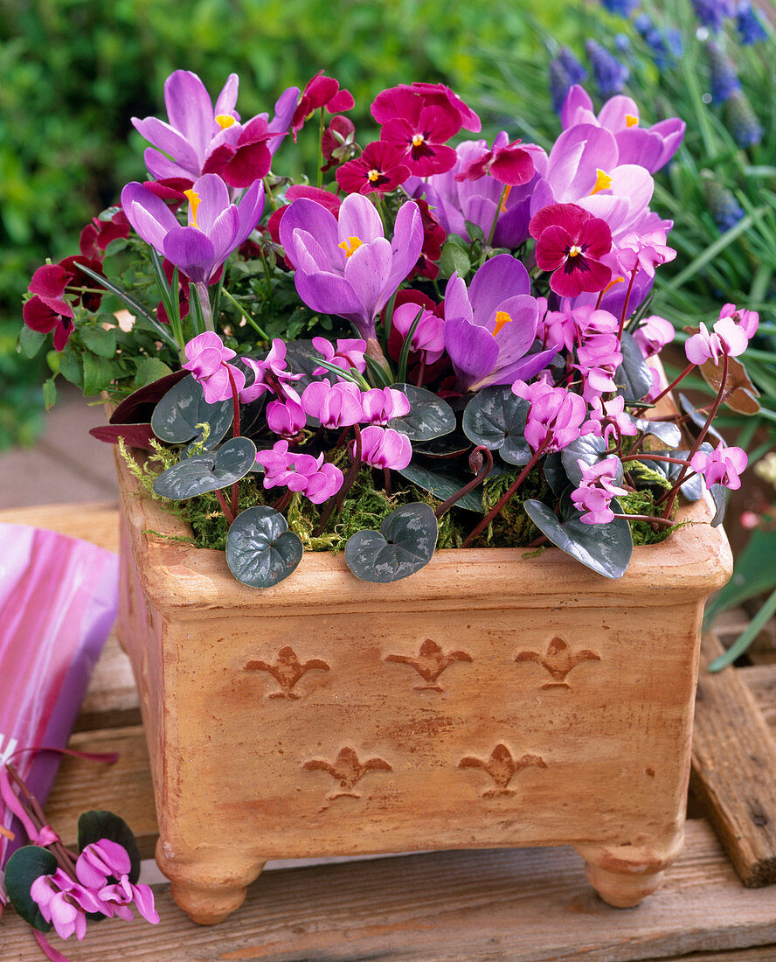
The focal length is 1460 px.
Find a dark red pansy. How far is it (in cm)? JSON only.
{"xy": [571, 248], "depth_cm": 59.4}
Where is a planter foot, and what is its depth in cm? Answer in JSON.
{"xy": [629, 868], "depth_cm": 67.1}
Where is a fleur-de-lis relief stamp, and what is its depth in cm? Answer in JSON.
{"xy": [501, 768], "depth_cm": 65.3}
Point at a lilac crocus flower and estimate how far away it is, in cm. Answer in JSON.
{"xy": [212, 132], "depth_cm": 65.8}
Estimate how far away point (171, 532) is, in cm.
61.1
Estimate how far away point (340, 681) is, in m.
0.624
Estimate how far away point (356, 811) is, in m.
0.658
